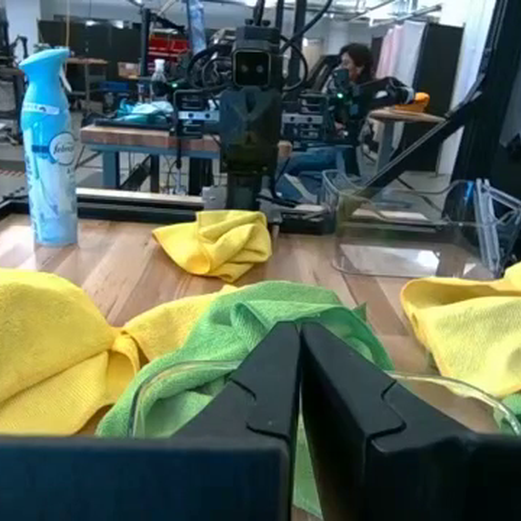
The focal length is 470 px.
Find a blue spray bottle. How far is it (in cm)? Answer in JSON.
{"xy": [48, 138], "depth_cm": 57.6}
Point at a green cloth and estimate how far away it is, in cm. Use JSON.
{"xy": [245, 311], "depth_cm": 35.4}
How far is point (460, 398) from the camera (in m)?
0.39
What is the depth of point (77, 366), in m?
0.36
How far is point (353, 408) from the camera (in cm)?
6.7
